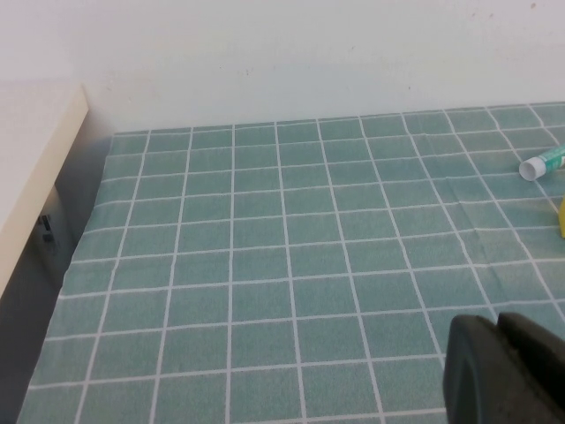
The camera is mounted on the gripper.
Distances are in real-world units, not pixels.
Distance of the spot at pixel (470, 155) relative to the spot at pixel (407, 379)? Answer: Best guess: 0.28 m.
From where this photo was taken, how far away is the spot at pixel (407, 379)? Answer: The depth is 0.35 m.
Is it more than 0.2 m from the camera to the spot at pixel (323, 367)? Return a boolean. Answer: True
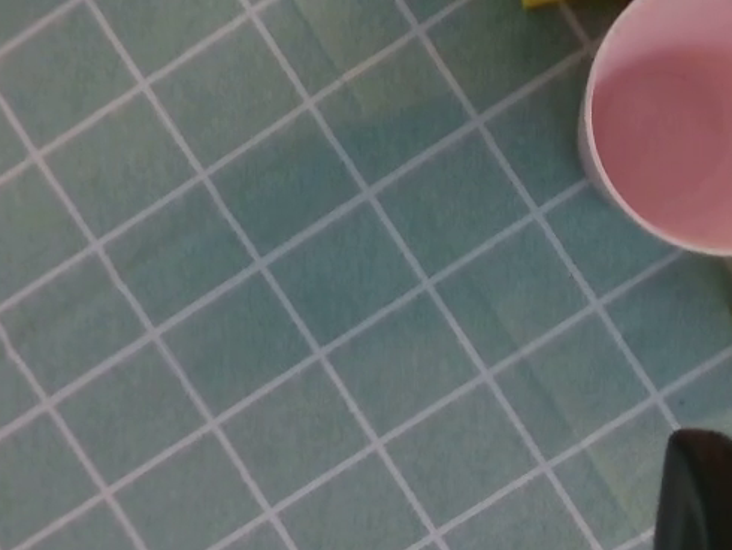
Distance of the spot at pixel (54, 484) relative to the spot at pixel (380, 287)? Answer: Best guess: 0.14 m.
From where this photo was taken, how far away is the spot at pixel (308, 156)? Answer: The depth is 0.34 m.
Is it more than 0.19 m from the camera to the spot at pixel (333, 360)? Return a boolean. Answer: True
